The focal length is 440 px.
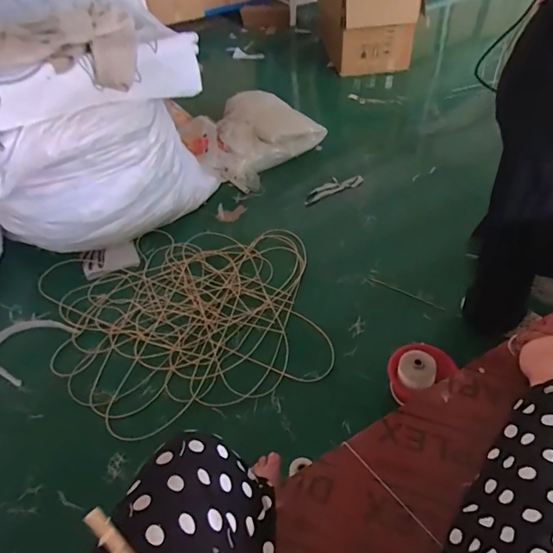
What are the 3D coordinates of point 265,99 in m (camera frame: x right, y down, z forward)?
(-0.054, -0.908, 2.268)

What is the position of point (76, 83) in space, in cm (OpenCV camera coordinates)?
(-61.4, -59.0, 135.5)

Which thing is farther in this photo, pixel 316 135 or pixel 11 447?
pixel 316 135

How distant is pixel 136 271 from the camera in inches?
70.69

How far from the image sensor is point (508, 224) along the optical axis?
104.2cm

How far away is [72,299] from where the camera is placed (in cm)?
173.1

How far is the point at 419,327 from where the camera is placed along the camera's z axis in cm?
177.3

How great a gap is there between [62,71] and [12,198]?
0.451 m

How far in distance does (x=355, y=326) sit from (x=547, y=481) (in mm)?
1082

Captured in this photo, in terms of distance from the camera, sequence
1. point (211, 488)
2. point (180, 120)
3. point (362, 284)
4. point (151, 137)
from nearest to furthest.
point (211, 488) → point (151, 137) → point (362, 284) → point (180, 120)

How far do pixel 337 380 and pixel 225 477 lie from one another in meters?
0.945

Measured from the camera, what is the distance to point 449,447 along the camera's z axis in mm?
590

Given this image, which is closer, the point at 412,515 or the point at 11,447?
the point at 412,515

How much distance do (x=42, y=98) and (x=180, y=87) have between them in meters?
0.429

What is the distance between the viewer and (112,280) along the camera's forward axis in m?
1.774

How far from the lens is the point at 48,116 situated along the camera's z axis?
1354 mm

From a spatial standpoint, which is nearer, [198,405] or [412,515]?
[412,515]

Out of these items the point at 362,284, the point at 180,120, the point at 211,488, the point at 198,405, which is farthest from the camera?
the point at 180,120

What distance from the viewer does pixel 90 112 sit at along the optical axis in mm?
1395

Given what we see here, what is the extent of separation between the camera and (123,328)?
159.5 centimetres

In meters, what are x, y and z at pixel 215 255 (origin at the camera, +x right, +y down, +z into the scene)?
(-0.250, -0.084, 1.803)

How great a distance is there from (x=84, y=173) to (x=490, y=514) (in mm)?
1503

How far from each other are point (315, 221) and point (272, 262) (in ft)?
1.102
